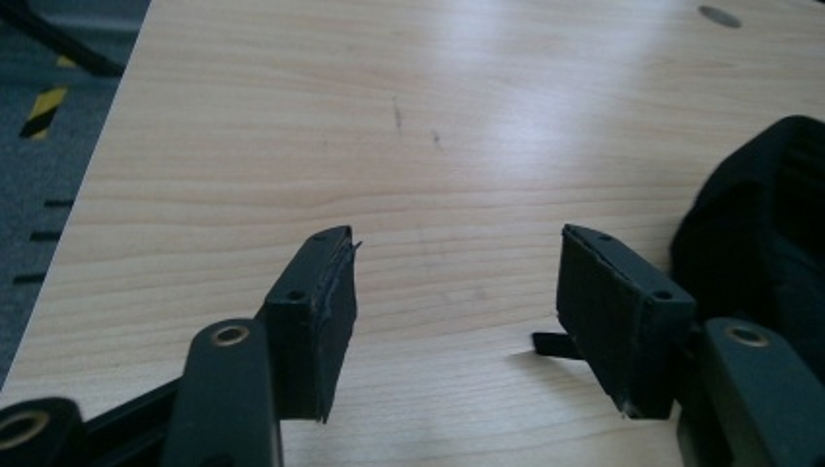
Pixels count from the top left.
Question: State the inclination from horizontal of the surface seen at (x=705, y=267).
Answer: 89°

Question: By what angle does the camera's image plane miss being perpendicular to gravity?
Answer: 39°

